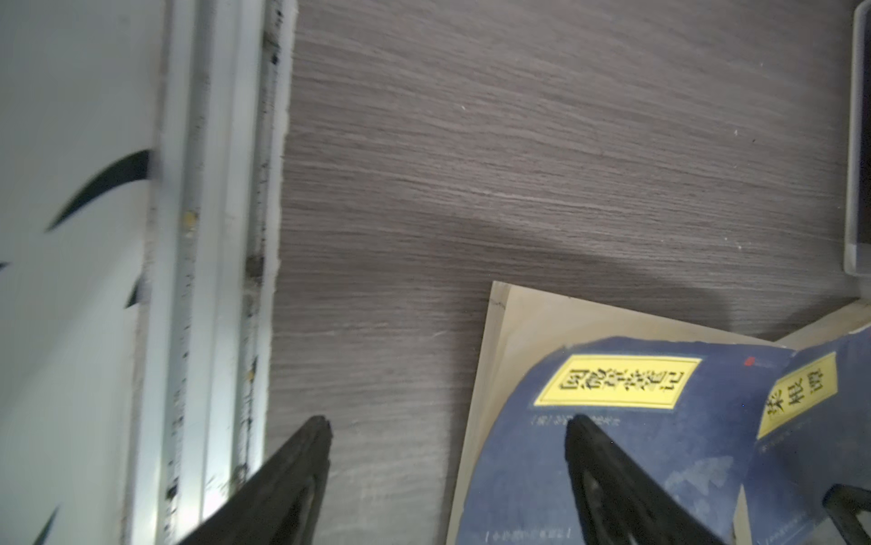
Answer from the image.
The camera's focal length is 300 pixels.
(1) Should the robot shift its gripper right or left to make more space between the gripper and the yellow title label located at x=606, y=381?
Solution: left
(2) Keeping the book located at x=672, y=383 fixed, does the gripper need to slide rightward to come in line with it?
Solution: yes
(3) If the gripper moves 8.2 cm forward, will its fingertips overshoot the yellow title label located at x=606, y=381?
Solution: yes
